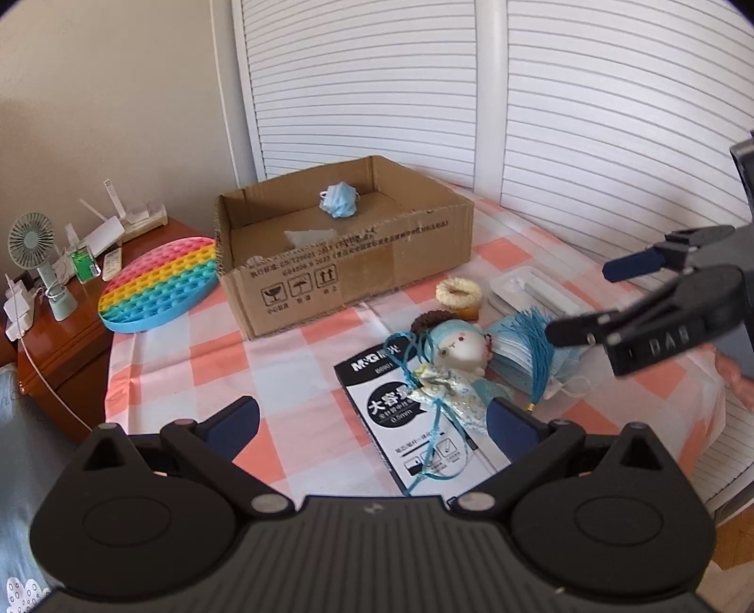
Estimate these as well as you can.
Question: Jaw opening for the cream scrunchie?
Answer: 1.8 inches

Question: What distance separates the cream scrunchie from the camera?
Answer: 13.9 inches

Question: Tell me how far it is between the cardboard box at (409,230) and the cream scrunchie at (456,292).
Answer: 3.2 inches

